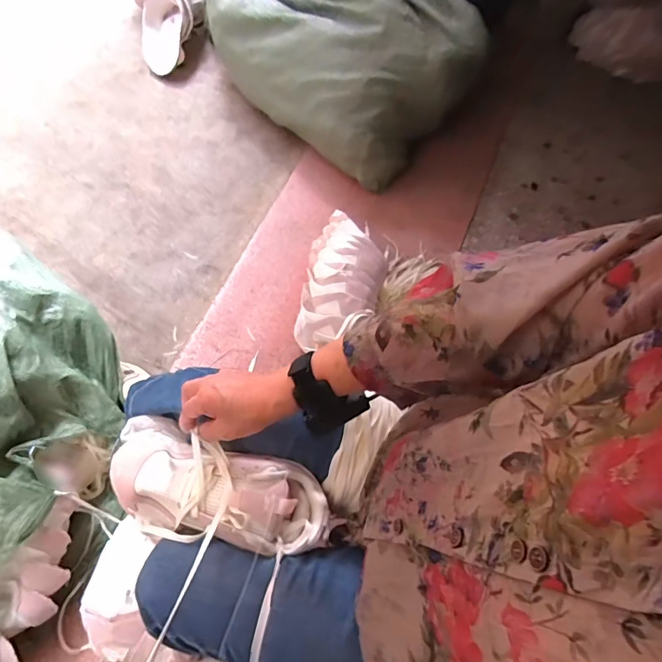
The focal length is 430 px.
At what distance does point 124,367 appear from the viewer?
0.870 m

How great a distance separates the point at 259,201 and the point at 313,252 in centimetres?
27.3

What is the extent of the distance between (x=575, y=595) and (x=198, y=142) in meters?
1.322

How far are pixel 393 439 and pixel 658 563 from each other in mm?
291

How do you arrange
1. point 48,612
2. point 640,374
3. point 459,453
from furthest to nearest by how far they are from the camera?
point 48,612 > point 459,453 > point 640,374

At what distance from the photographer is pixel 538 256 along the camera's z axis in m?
0.320

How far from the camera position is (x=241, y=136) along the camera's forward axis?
4.170ft

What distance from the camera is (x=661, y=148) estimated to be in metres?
1.431

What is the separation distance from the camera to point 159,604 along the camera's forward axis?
40.0cm

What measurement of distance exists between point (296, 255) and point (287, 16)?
58.2cm

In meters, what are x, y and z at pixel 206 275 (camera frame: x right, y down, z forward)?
(-0.313, -0.138, 1.048)

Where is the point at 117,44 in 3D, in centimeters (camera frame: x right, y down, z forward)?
(-72.6, -96.8, 142.0)

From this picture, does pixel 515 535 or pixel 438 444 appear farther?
pixel 438 444

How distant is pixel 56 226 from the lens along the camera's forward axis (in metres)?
1.056

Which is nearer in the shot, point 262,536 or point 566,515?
point 566,515

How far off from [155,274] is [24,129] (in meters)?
0.656

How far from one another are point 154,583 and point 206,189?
3.311ft

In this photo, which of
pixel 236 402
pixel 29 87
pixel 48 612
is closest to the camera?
pixel 236 402

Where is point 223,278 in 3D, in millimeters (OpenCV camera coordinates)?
(-271, -129, 1053)

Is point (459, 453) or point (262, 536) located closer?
point (459, 453)

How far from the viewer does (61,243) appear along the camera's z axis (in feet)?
3.428

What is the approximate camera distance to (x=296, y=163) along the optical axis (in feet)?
3.999

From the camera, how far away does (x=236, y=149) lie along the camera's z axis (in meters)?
1.247
